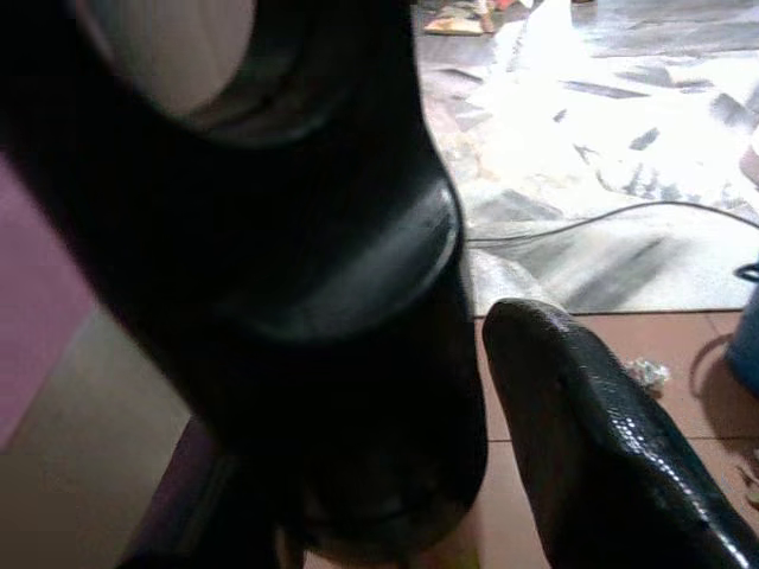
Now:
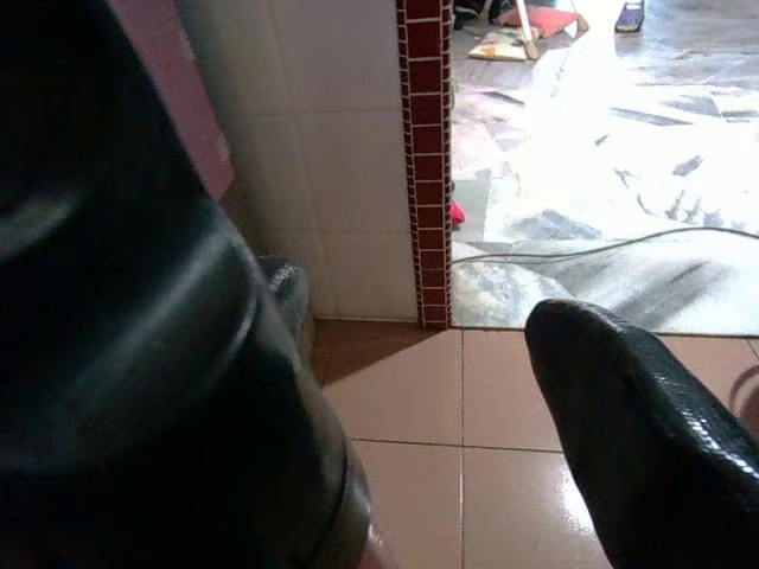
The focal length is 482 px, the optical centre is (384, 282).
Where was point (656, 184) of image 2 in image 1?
[615, 159]
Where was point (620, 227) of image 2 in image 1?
[581, 205]
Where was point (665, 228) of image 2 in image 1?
[625, 204]
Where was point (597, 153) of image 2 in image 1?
[556, 129]
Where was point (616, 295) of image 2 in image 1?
[579, 276]
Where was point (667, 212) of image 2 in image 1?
[625, 188]
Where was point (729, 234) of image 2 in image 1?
[686, 207]
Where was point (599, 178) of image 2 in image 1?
[559, 155]
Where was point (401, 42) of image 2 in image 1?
hidden
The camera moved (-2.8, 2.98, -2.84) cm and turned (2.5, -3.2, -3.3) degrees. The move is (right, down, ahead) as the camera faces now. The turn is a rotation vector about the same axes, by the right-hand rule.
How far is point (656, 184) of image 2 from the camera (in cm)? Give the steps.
In image 1: (615, 159)
Lens distortion: small
With the camera's turn undone = (615, 159) rotated by (-2.5, 3.2, 3.3) degrees = (653, 192)
Disparity in y = 192 - 184 = 8 px, too small to triangulate
Estimated depth ≈ 135.4 cm
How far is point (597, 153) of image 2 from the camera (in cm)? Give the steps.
In image 1: (556, 129)
Lens distortion: small
With the camera's turn undone = (556, 129) rotated by (-2.5, 3.2, 3.3) degrees = (593, 160)
Disparity in y = 160 - 153 = 7 px, too small to triangulate
Estimated depth ≈ 150.7 cm
